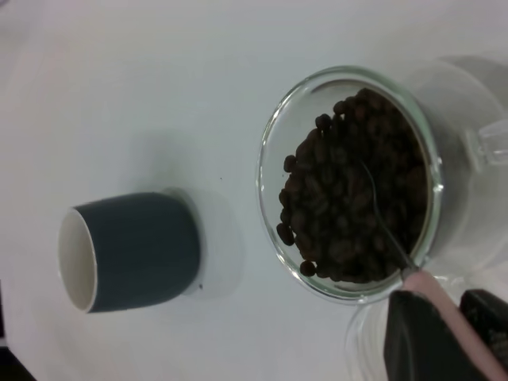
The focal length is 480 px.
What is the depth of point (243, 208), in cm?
35.0
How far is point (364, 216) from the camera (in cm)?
18.2
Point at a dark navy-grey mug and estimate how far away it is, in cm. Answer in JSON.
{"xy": [129, 248], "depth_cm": 35.0}
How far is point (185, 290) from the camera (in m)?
0.421
